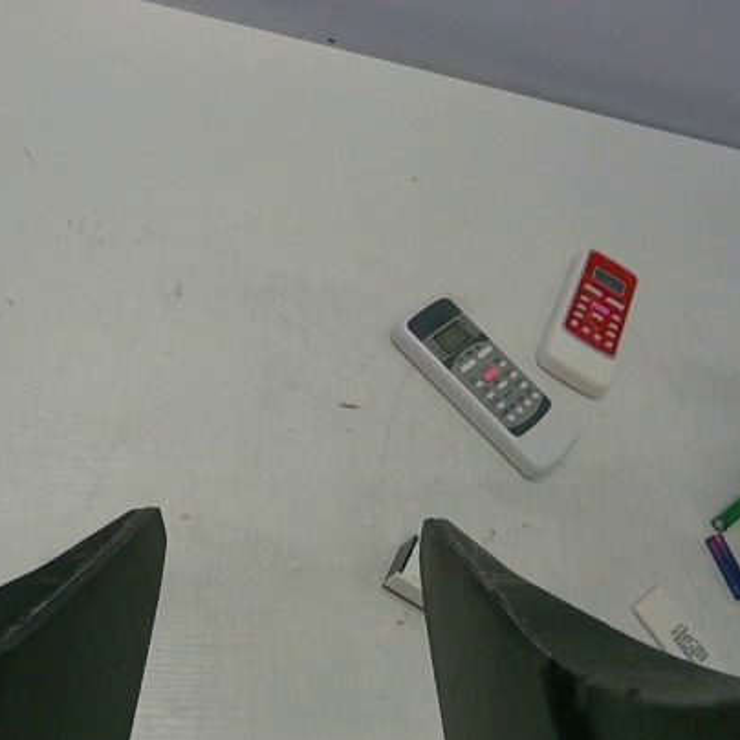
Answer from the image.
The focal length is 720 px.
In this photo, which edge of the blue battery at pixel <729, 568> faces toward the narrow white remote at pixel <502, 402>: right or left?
left
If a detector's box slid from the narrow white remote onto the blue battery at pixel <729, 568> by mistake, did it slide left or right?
right
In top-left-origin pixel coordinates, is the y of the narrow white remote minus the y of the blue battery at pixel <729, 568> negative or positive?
negative
